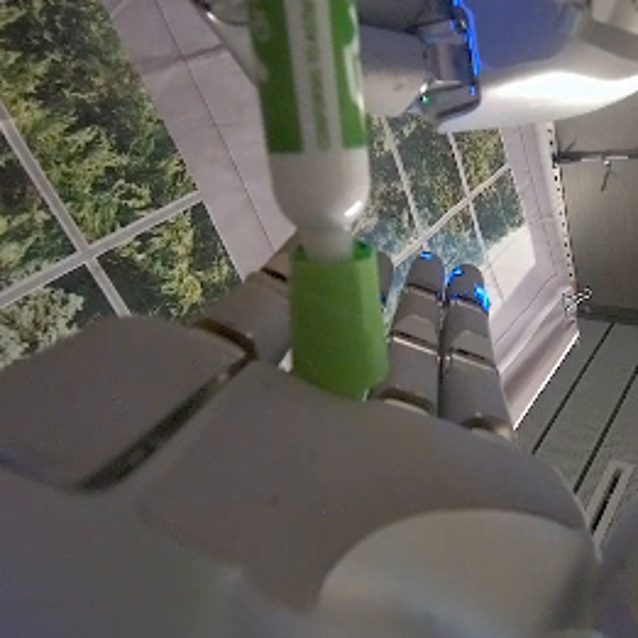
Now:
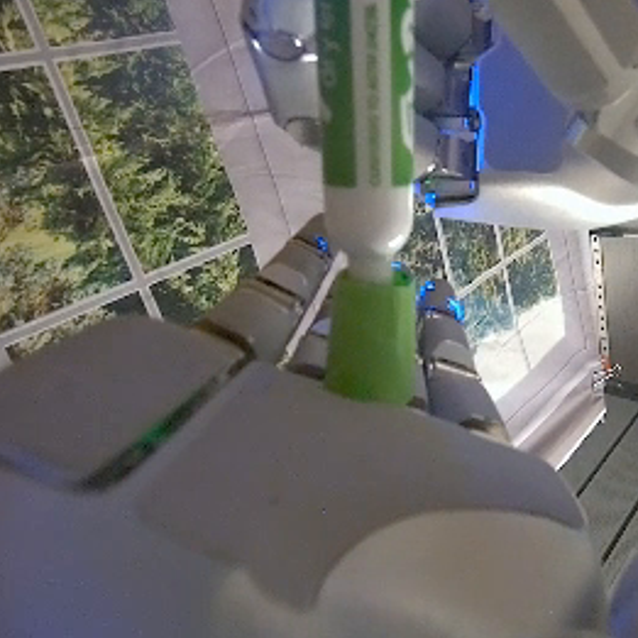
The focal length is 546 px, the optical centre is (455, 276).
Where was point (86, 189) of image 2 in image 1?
[8, 157]
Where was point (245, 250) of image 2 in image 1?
[197, 209]
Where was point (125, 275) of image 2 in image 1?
[68, 248]
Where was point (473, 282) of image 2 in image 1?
[440, 220]
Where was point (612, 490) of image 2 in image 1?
[582, 416]
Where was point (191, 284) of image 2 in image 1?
[143, 251]
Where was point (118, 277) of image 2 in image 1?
[60, 251]
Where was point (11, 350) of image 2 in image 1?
out of view
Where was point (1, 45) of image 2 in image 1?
out of view
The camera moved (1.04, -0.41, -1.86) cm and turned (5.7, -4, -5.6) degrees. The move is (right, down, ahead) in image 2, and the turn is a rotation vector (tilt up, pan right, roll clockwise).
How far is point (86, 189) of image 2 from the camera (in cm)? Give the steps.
In image 1: (8, 157)
Lens distortion: small, but non-square pixels can throw off triangulation
Estimated depth ≈ 50.3 cm
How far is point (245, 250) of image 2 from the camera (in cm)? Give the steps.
In image 1: (197, 209)
Lens distortion: small
With the camera's turn undone = (197, 209) rotated by (-5.7, 4, 5.6) degrees = (249, 243)
Shift in y = 243 - 250 = -7 px, too small to triangulate
Estimated depth ≈ 61.8 cm
